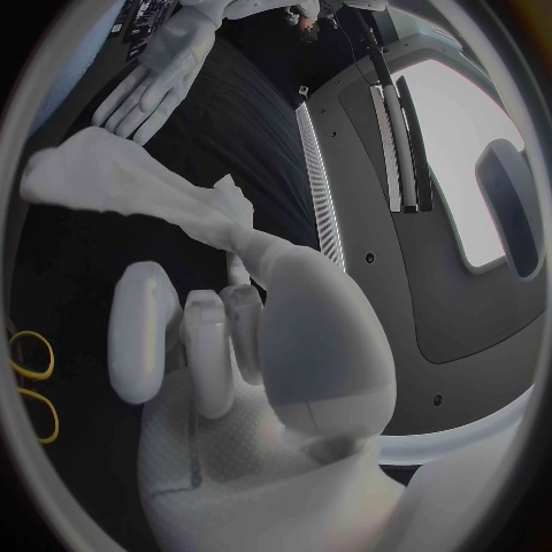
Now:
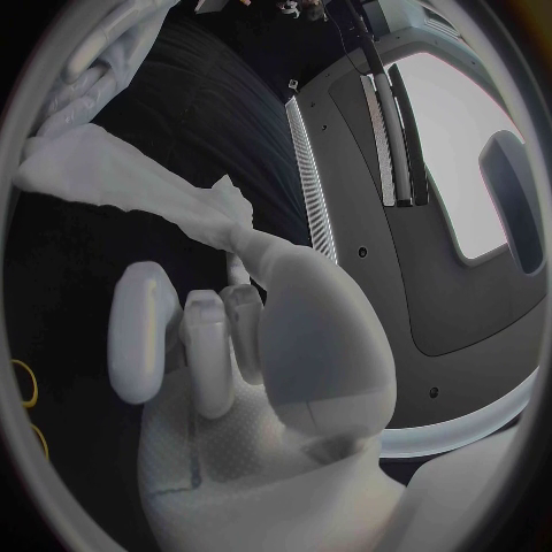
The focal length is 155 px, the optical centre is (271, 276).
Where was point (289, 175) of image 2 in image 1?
[298, 180]
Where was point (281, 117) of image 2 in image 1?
[291, 123]
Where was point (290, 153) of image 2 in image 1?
[300, 158]
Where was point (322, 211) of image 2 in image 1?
[331, 216]
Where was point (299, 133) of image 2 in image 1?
[309, 140]
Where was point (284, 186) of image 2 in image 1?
[294, 191]
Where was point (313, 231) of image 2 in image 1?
[321, 236]
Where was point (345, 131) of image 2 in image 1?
[354, 138]
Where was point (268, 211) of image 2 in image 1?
[278, 214]
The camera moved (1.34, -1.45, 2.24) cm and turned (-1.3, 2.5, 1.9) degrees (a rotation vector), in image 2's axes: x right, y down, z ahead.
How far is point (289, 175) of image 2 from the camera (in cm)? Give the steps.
Match in image 1: (298, 180)
Lens distortion: too large to triangulate
Depth ≈ 152.7 cm
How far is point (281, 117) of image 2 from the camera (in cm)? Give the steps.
Match in image 1: (291, 123)
Lens distortion: small
Without the rotation = (291, 123) rotated by (1.3, -2.5, -1.9) degrees = (279, 116)
Parallax in x = 279 − 281 = -2 px, too small to triangulate
Depth ≈ 180.8 cm
